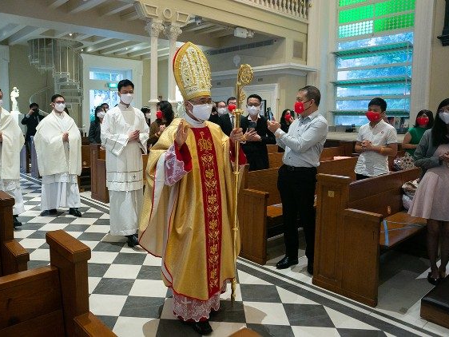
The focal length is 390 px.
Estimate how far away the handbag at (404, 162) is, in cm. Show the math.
Edge pixels: (393, 163), (414, 163)
Real span: about 27.4 cm
Apparent span = 414 - 393 = 21 px
Depth = focal length * real span / apparent span = 390 * 27.4 / 21 = 508.9 cm
